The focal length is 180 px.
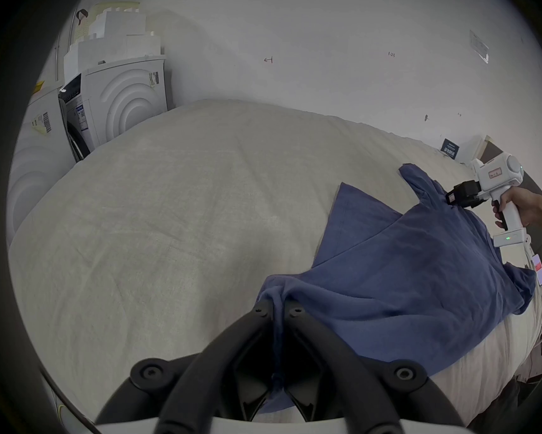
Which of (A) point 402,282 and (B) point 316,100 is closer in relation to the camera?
(A) point 402,282

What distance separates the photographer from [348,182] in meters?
0.30

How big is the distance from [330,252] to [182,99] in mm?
1250

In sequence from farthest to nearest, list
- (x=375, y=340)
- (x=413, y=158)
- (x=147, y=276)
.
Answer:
1. (x=413, y=158)
2. (x=147, y=276)
3. (x=375, y=340)

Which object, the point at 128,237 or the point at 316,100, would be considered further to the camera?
the point at 316,100

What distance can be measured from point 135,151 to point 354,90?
1.02 meters

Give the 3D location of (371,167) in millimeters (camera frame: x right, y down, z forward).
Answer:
(231, -117, 361)

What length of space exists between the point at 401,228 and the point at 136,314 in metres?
0.34

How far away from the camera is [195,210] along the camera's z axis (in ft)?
0.74

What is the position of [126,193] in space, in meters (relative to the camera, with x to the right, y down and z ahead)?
(-0.248, -0.042, 0.242)

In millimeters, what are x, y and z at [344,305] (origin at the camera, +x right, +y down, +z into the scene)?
(65, 79, 138)

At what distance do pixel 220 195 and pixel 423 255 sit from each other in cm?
29.7

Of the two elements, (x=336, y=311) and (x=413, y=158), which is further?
(x=413, y=158)

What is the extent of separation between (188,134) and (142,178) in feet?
0.67

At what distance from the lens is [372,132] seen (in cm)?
66.2

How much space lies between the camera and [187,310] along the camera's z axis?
0.14 meters

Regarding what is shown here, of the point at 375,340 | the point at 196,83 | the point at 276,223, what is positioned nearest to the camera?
the point at 375,340

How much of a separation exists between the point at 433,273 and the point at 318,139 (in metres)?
0.41

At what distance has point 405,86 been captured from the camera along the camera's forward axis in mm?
629

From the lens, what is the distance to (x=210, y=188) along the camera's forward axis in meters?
0.26

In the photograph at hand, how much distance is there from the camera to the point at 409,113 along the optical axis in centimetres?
72.5

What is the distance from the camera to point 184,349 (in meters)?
0.11

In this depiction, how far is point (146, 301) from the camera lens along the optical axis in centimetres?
13.5
